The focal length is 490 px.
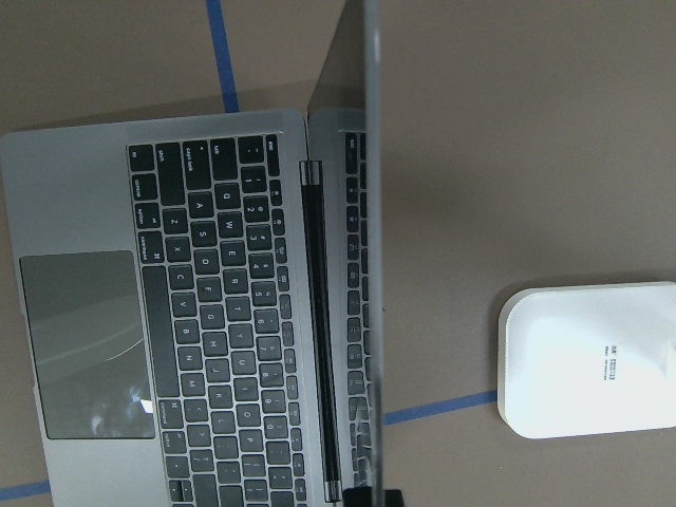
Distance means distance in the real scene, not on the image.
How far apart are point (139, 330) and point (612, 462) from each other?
15.30 inches

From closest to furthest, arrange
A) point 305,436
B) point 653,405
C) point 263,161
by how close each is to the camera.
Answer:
point 263,161 → point 305,436 → point 653,405

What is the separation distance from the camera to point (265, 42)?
34.2cm

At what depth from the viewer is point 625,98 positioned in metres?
0.37

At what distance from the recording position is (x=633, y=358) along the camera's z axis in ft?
1.26

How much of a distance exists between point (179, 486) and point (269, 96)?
292 millimetres

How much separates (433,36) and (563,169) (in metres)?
0.14

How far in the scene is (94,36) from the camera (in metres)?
0.33

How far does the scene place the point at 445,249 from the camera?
37.1 centimetres

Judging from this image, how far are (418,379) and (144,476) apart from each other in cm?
21.7

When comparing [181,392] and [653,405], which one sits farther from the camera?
[653,405]

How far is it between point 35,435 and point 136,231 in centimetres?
16.7

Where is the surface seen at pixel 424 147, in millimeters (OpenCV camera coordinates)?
(63, -80, 360)

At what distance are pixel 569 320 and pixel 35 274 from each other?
1.281 feet

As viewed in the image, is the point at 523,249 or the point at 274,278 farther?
the point at 523,249

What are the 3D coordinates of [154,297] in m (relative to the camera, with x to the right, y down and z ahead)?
(-0.129, 0.029, 0.346)

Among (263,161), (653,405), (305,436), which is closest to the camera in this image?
(263,161)

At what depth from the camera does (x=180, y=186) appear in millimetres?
339

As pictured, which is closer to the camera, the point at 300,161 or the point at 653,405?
the point at 300,161

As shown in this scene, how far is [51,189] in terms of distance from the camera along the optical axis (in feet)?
1.09

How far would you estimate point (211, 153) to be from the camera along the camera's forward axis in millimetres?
339

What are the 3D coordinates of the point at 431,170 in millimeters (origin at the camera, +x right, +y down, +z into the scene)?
(69, -63, 363)

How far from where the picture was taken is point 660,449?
1.329ft
